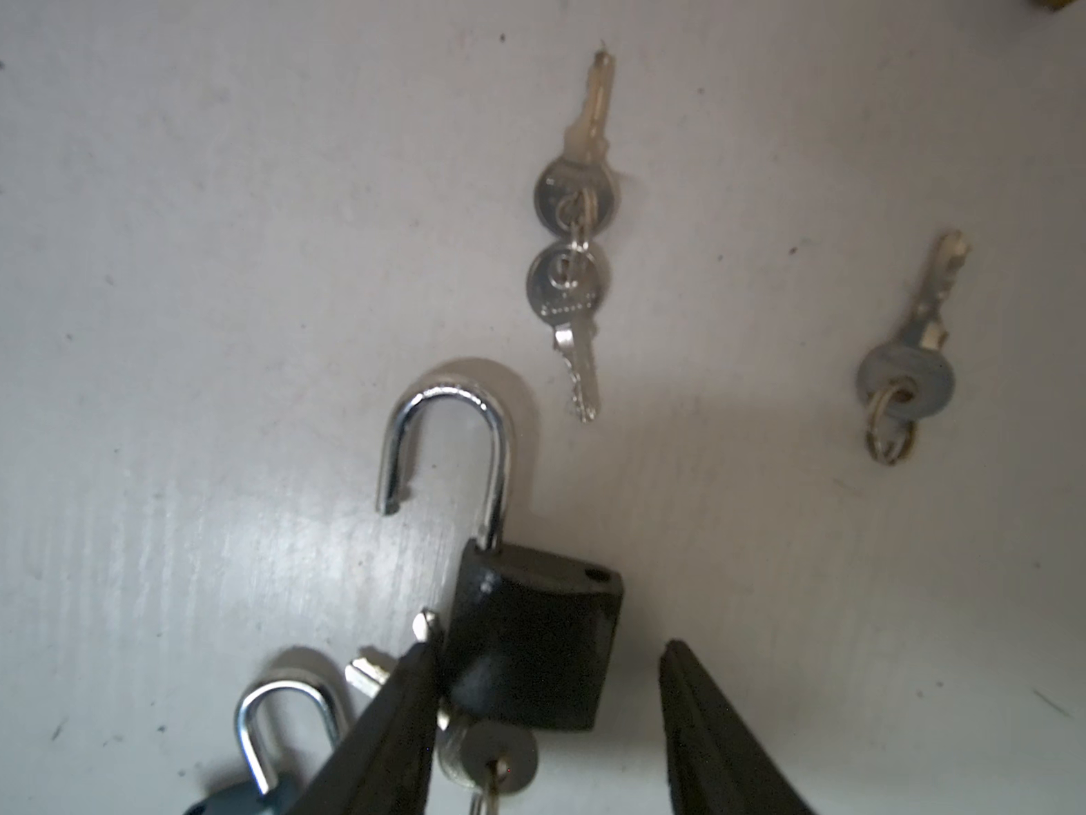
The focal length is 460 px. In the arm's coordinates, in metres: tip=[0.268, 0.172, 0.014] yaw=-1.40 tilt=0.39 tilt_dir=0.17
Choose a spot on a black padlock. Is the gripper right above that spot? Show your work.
Black padlock: pixel (536, 608)
Where the gripper would land: (545, 668)
Error right in the picture: about -0.001 m
Error up in the picture: about 0.015 m
Picture right, in the arm's axes = (cos(yaw), sin(yaw)) = (cos(-1.40), sin(-1.40)) = (0.170, -0.985)
Picture up, in the arm's axes = (-sin(yaw), cos(yaw)) = (0.985, 0.170)
Move = error right * picture right + error up * picture up = -0.001 * (0.170, -0.985) + 0.015 * (0.985, 0.170) = (0.015, 0.004) m
New position = tip + move = (0.268, 0.172) + (0.015, 0.004) = (0.283, 0.176) m
Length of the move = sqrt(0.015^2 + 0.004^2) = 0.016 m
Lined up (within 0.02 m)? 0.016 < 0.02, so yes
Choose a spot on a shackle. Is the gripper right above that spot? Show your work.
Shackle: pixel (439, 387)
Where the gripper would land: (545, 668)
Error right in the picture: about -0.021 m
Error up in the picture: about 0.053 m
Picture right, in the arm's axes = (cos(yaw), sin(yaw)) = (cos(-1.40), sin(-1.40)) = (0.170, -0.985)
Picture up, in the arm's axes = (-sin(yaw), cos(yaw)) = (0.985, 0.170)
Move = error right * picture right + error up * picture up = -0.021 * (0.170, -0.985) + 0.053 * (0.985, 0.170) = (0.049, 0.030) m
New position = tip + move = (0.268, 0.172) + (0.049, 0.030) = (0.317, 0.202) m
Length of the move = sqrt(0.049^2 + 0.030^2) = 0.057 m
Lined up (within 0.02 m)? 0.057 >= 0.02, so no
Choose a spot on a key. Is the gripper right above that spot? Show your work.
Key: pixel (563, 286)
Where the gripper would land: (545, 668)
Error right in the picture: about 0.004 m
Error up in the picture: about 0.072 m
Picture right, in the arm's axes = (cos(yaw), sin(yaw)) = (cos(-1.40), sin(-1.40)) = (0.170, -0.985)
Picture up, in the arm's axes = (-sin(yaw), cos(yaw)) = (0.985, 0.170)
Move = error right * picture right + error up * picture up = 0.004 * (0.170, -0.985) + 0.072 * (0.985, 0.170) = (0.072, 0.008) m
New position = tip + move = (0.268, 0.172) + (0.072, 0.008) = (0.340, 0.180) m
Length of the move = sqrt(0.072^2 + 0.008^2) = 0.072 m
Lined up (within 0.02 m)? 0.072 >= 0.02, so no
